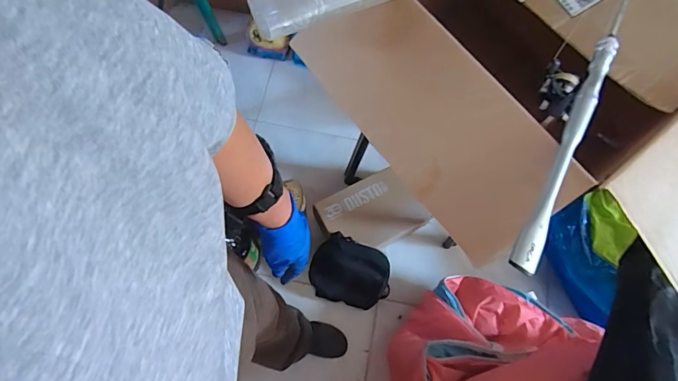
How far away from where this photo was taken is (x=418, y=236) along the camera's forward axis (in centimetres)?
125.4

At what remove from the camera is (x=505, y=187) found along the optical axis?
1.814ft

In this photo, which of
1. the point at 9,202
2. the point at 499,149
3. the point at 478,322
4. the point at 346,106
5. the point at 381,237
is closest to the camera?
the point at 9,202

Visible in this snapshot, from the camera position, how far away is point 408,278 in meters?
1.189

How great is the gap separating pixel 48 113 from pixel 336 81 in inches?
21.14

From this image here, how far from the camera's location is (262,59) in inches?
56.79

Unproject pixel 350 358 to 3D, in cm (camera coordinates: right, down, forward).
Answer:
(3.1, 46.5, 112.7)

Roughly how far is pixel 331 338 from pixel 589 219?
769 millimetres

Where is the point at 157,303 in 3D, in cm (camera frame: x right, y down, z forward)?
(-7.9, 4.9, 17.7)

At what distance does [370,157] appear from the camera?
50.26 inches

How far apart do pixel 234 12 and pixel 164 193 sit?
4.797 feet

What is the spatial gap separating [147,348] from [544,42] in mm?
889

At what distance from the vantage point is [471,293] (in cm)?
107.5

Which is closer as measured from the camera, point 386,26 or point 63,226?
point 63,226

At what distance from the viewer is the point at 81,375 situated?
13.9cm

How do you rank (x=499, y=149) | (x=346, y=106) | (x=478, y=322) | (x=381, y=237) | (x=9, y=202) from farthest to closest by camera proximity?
1. (x=381, y=237)
2. (x=478, y=322)
3. (x=346, y=106)
4. (x=499, y=149)
5. (x=9, y=202)

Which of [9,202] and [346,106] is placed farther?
[346,106]

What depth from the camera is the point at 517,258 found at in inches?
17.95

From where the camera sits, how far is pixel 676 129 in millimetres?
549

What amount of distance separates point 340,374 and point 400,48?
0.874 m

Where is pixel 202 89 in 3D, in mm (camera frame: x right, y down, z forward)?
(-93, -68, 276)

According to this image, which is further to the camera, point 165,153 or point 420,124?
point 420,124
